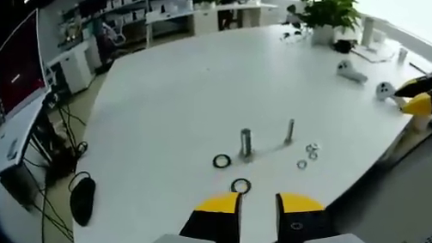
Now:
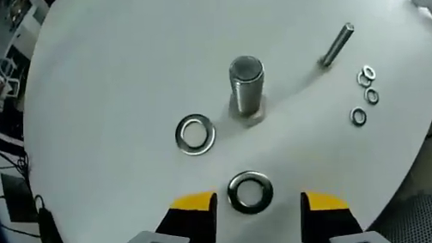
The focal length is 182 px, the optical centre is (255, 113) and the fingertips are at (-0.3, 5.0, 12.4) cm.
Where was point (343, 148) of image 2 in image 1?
[290, 177]
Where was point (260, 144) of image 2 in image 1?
[249, 170]
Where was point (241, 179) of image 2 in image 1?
[238, 180]
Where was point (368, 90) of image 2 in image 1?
[312, 153]
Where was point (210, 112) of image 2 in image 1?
[230, 154]
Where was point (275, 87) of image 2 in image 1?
[260, 149]
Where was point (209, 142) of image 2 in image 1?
[227, 166]
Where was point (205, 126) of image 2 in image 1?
[227, 159]
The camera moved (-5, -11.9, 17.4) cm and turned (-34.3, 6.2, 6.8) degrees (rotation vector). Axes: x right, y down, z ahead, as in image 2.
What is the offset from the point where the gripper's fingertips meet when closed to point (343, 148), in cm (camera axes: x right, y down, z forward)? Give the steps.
In image 1: (290, 177)
Lens distortion: large, but it mostly cancels out here
Without the rotation = (290, 177) rotated by (34.3, -6.2, -6.8) degrees = (269, 61)
Disparity in y = 61 - 148 = -87 px
Pixels from centre = 61 - 113 = -52 px
Depth = (focal length * move down - pixels from centre * move ahead) / disparity = (182 * (-11.9) - (-52) * 17.4) / (-87) = (-2165.8 - (-904.8)) / (-87) = -1261 / (-87) = 14.5 cm
Right of the camera ≈ 7.7 cm
Down from the camera ≈ 3.1 cm
From the fingertips = (right, down, depth) - fingertips = (7.7, 3.1, 14.5) - (-0.3, 5.0, 12.4) = (8.0, -1.9, 2.1) cm
Between the fingers? no
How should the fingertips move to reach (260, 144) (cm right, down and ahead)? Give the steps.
In image 1: (249, 170)
Lens distortion: small
Without the rotation = (249, 170) rotated by (34.3, -6.2, -6.8) degrees = (229, 59)
Disparity in y = 59 - 144 = -85 px
Pixels from centre = 59 - 113 = -54 px
Depth = (focal length * move down - pixels from centre * move ahead) / disparity = (182 * (-11.9) - (-54) * 17.4) / (-85) = (-2165.8 - (-939.6)) / (-85) = -1226.2 / (-85) = 14.4 cm
Right of the camera = (x - centre x) * depth / focal length = (260 - 255) * 14.4 / 182 = 0.4 cm
Down from the camera = (y - centre y) * depth / focal length = (144 - 113) * 14.4 / 182 = 2.5 cm
From the fingertips = (right, down, depth) - fingertips = (0.4, 2.5, 14.4) - (-0.3, 5.0, 12.4) = (0.7, -2.5, 2.0) cm
Between the fingers? no
